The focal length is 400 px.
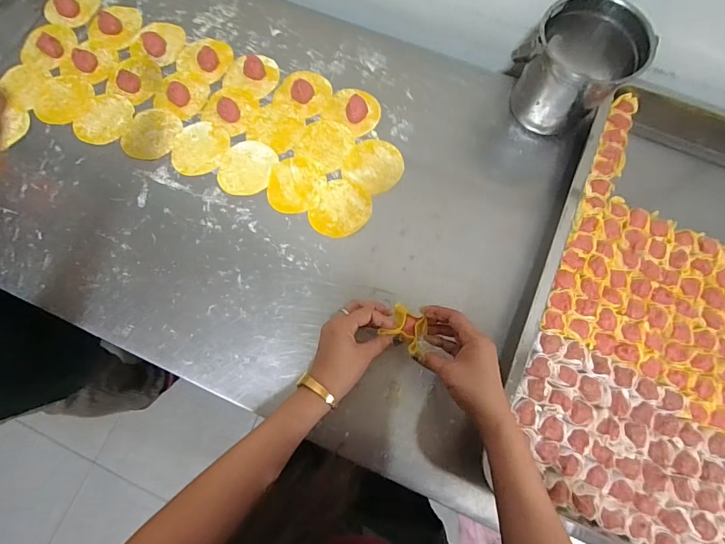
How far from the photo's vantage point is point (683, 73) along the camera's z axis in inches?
22.63

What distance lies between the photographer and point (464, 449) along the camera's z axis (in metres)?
0.500

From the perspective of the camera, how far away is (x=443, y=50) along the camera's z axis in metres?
0.640

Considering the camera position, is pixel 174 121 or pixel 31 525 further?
pixel 31 525

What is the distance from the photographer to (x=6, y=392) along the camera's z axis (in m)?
0.597

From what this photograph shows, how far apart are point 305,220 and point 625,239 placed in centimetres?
42.2

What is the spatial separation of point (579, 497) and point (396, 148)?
484 millimetres

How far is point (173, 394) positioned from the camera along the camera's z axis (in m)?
1.212

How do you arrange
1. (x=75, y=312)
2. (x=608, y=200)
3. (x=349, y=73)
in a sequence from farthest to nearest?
(x=349, y=73)
(x=608, y=200)
(x=75, y=312)

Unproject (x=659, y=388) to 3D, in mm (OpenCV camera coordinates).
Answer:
(346, 135, 499)

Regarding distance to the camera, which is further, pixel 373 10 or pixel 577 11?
pixel 373 10

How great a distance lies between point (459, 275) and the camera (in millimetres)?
553

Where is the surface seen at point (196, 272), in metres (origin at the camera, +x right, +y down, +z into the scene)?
(-0.227, 0.000, 0.529)

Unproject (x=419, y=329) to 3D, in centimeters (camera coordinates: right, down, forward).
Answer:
(6.6, 6.7, 47.8)

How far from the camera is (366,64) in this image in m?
0.623

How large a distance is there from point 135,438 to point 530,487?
47.75 inches

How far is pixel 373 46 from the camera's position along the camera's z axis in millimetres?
636

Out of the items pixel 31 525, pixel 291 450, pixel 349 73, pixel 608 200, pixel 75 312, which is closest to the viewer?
pixel 291 450

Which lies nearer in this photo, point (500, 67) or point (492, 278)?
point (492, 278)

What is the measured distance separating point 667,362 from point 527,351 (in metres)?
0.174

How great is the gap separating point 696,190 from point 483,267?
37.6 centimetres

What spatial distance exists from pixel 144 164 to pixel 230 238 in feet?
0.577

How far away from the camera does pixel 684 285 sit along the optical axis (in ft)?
1.748
